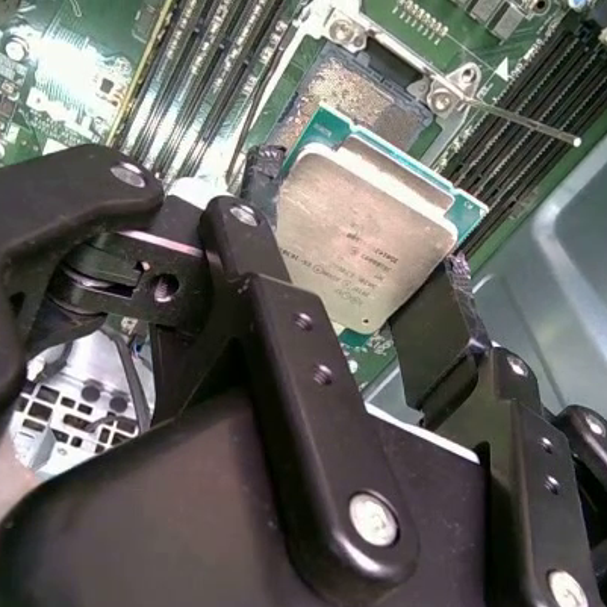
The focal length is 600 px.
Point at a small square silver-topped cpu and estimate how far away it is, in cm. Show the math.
Location: (365, 230)
Edge pixels: (283, 186), (425, 280)
Size in pixels = sqrt((425 - 283)^2 + (280 - 186)^2) = 170 px
Physical size: about 4.5 cm
Distance = focal length * physical size / size in pixels = 600 * 4.5 / 170 = 15.9 cm
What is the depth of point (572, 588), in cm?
7.7
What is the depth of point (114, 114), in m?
0.236
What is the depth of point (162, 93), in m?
0.229
